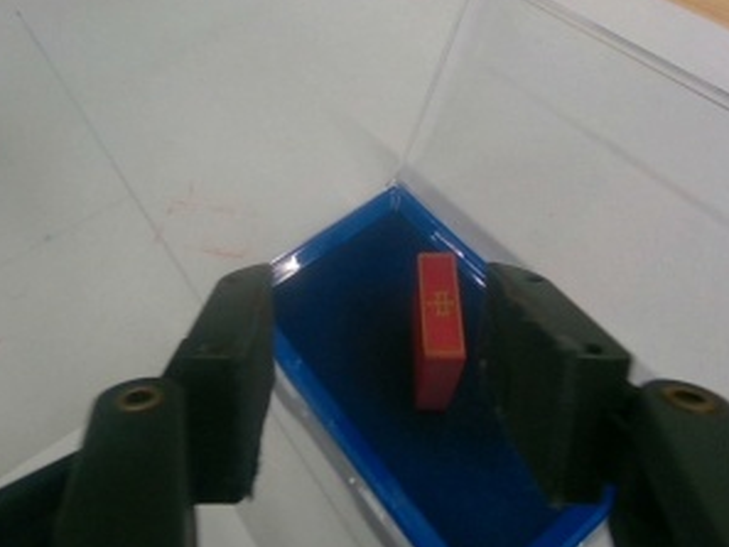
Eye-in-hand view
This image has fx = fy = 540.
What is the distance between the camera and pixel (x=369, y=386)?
Close to 17.5 cm.

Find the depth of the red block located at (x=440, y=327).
It's about 14.4 cm away.

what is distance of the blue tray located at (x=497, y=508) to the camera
15.4 cm, roughly.

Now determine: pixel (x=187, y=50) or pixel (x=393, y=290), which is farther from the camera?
That would be pixel (x=187, y=50).

